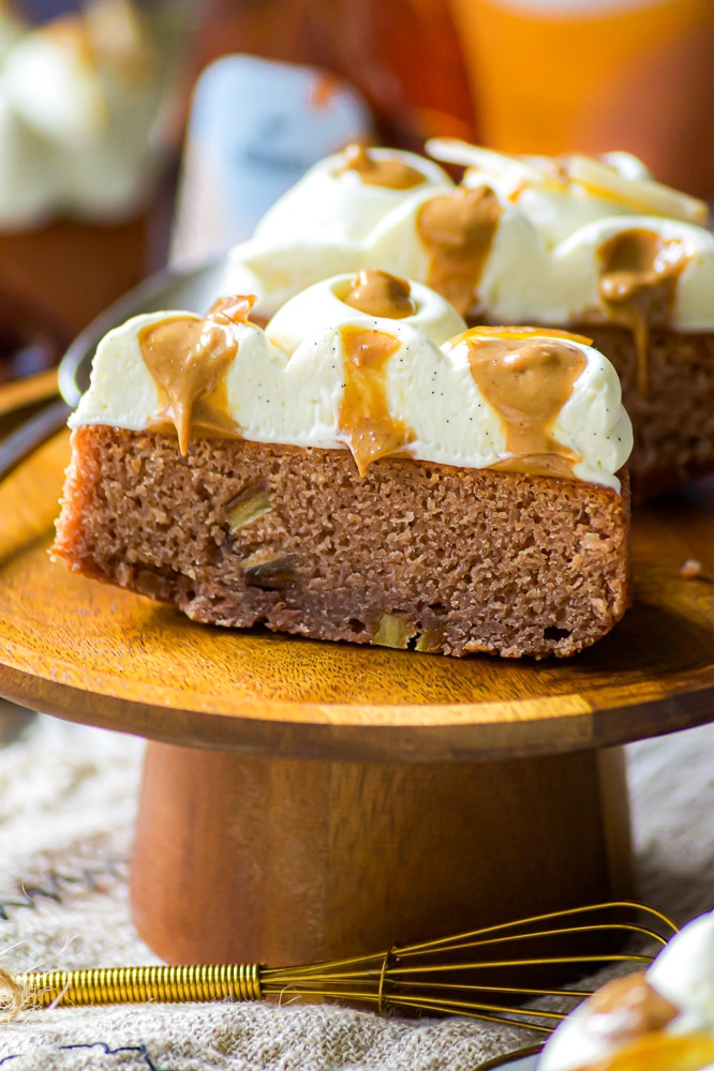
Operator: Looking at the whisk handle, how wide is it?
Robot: 0.006 m
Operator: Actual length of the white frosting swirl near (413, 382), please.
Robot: 0.090 m
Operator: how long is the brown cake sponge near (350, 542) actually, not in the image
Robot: 0.098 m
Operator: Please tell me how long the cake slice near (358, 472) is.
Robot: 0.094 m
